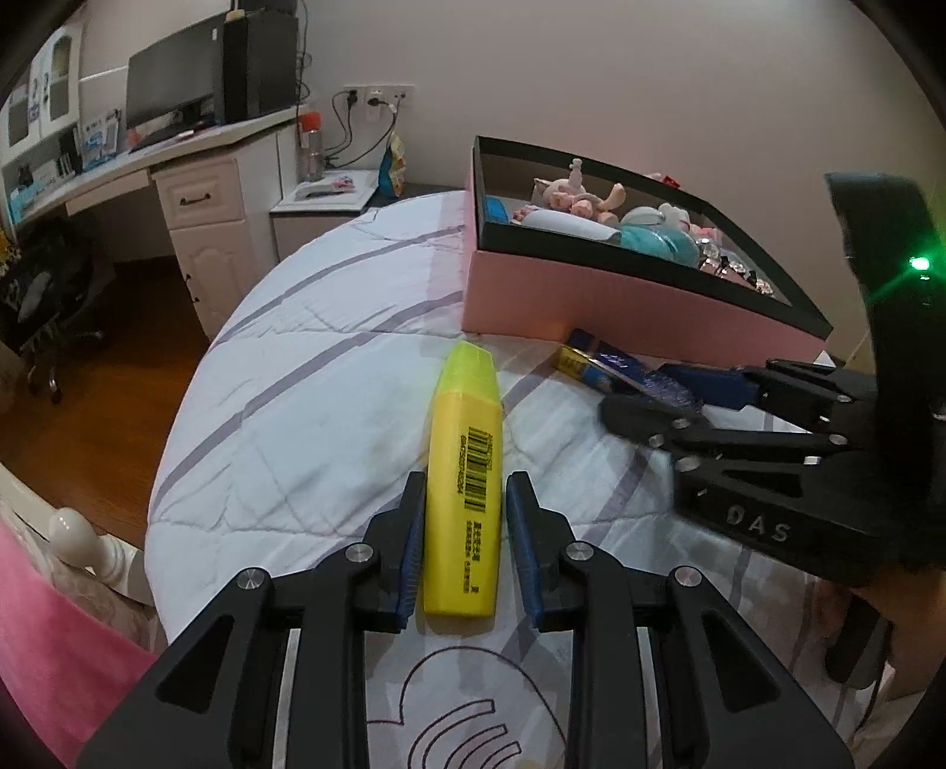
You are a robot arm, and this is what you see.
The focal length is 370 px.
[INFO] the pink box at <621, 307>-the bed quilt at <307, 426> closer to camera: the bed quilt
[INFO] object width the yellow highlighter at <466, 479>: 2.3 cm
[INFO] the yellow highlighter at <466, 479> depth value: 10.3 cm
